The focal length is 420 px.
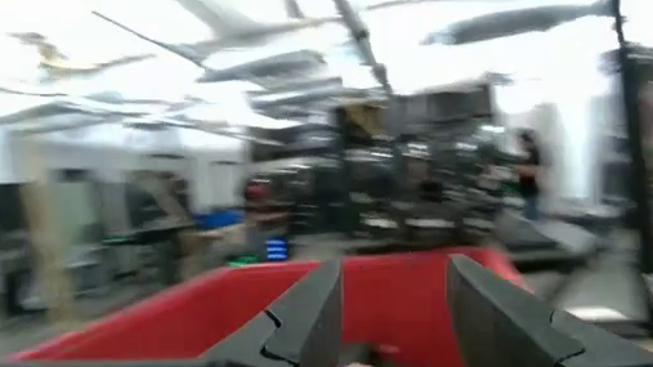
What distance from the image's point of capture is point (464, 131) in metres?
5.185

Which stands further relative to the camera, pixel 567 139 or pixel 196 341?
pixel 567 139

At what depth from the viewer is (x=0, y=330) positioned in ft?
14.546

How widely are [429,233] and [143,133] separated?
5.748 m

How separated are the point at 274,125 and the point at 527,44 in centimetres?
344.2

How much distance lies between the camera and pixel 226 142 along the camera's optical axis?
19.717 ft

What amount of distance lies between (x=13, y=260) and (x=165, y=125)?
2449 millimetres

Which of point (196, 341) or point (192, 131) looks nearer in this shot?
point (196, 341)

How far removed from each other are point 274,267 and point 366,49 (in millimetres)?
2985

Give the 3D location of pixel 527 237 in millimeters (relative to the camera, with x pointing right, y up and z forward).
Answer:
(622, -167, 1244)

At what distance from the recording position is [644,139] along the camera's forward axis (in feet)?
2.146

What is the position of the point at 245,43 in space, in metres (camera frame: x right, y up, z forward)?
(-0.887, 1.548, 4.706)

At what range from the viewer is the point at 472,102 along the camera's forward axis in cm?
516.9

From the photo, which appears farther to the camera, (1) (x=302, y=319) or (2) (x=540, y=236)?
(2) (x=540, y=236)

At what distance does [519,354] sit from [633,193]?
0.773 metres

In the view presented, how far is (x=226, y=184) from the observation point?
234.65 inches

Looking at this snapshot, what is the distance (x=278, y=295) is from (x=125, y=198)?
4.212 meters

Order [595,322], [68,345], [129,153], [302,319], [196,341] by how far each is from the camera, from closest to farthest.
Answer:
[302,319], [68,345], [196,341], [595,322], [129,153]

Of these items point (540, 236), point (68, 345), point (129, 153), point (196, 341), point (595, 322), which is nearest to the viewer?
point (68, 345)

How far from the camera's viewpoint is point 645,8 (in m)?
3.702

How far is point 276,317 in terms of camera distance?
0.071 metres

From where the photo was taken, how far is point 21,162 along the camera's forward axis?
5.298m

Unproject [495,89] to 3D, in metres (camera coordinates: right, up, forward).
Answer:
(2.092, 1.164, 5.060)
